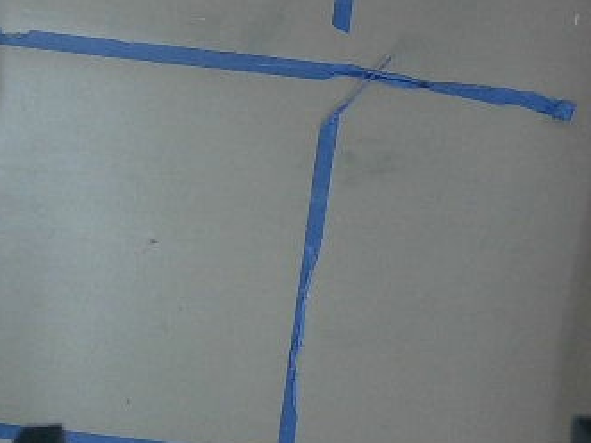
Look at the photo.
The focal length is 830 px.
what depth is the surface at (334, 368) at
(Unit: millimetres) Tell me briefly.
In this image, the depth of the surface at (334, 368) is roughly 498 millimetres.
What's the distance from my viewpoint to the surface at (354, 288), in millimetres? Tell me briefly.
The z-distance from the camera to the surface at (354, 288) is 487 millimetres.
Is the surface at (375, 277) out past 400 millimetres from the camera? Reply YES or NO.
YES
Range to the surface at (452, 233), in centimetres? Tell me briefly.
The depth of the surface at (452, 233) is 48.1 centimetres.
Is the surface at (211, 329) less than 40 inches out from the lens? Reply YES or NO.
YES
